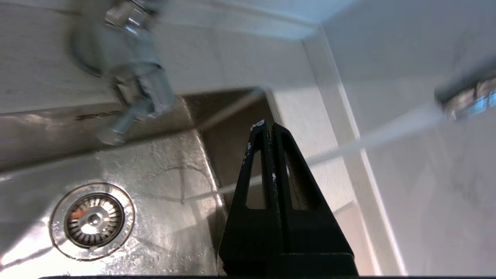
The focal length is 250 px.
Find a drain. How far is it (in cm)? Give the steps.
Location: (93, 213)
Edge pixels: (92, 183), (92, 259)
Size in the image = 259 - 183 = 76 px
Real size: about 11.5 cm
Distance = focal length * real size / size in the image = 250 * 11.5 / 76 = 37.8 cm
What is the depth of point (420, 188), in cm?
47.0
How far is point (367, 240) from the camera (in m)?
0.55
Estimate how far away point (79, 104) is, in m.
0.23
